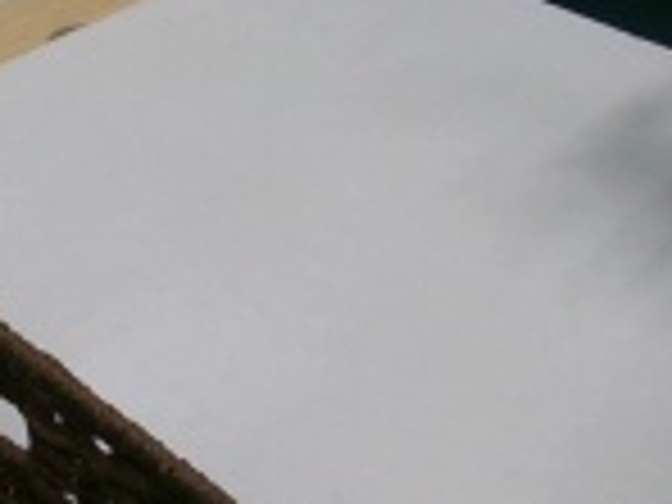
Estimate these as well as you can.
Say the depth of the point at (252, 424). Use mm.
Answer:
~405 mm
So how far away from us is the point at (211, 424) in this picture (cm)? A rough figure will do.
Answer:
~40 cm
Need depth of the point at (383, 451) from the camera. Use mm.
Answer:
~408 mm
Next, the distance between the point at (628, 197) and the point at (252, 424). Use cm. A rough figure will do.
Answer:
~27 cm
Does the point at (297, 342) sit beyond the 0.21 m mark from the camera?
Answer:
yes
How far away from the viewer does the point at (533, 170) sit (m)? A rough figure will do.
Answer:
~0.59 m
